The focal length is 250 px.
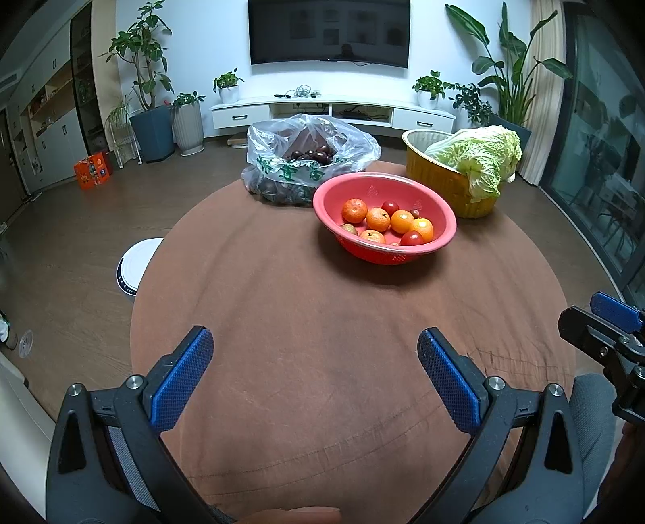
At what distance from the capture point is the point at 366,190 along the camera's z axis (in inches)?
15.53

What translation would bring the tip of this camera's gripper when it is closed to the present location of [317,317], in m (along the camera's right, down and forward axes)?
(0.003, 0.028, 0.130)

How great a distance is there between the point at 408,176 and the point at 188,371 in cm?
49.3

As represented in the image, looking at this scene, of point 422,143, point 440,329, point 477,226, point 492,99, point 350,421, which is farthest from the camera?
point 492,99

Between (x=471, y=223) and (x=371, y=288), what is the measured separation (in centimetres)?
26.7

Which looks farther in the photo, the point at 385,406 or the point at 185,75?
the point at 185,75

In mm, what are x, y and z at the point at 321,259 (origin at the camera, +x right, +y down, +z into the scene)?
(8, 1, 325)

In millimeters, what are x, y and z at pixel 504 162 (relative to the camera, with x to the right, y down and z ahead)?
(293, -150, 283)

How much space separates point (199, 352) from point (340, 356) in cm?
16.2

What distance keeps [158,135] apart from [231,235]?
225.2 cm

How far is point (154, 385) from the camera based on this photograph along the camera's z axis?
62 mm

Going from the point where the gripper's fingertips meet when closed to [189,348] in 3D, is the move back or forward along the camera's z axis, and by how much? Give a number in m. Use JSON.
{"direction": "back", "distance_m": 0.044}

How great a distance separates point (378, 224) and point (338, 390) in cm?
23.2

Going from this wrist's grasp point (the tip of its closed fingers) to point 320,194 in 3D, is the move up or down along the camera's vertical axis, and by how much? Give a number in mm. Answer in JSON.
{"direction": "up", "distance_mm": 122}

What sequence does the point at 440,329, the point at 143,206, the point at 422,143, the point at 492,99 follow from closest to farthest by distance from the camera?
the point at 440,329, the point at 422,143, the point at 143,206, the point at 492,99

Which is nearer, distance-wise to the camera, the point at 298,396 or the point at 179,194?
the point at 298,396

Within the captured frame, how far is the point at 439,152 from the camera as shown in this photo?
0.38 meters

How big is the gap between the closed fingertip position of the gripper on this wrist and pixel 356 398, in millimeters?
117

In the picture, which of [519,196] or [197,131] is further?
[197,131]

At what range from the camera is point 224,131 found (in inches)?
82.12

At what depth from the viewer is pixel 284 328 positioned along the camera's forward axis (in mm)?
251

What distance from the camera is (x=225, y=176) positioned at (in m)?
1.61

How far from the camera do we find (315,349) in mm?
233

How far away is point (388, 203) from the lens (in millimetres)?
376

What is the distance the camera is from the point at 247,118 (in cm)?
179.7

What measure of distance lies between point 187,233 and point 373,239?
28.8cm

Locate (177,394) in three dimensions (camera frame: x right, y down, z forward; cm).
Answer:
(-4.9, 4.9, 7.0)
